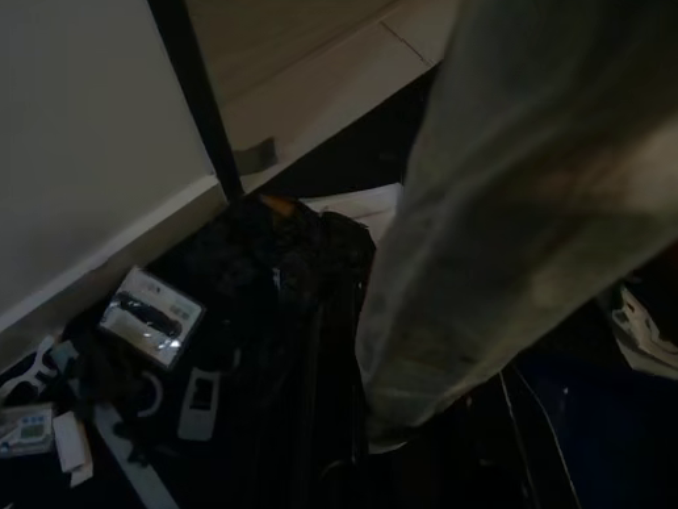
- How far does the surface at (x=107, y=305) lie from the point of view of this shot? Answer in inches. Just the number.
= 29.5
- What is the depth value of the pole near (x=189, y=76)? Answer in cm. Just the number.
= 60.9
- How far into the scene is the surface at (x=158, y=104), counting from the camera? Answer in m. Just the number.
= 0.610
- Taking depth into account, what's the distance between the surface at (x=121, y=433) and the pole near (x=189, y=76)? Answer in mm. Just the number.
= 444
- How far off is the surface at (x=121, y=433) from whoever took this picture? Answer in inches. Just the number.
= 26.8
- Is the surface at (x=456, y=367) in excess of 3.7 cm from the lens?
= Yep
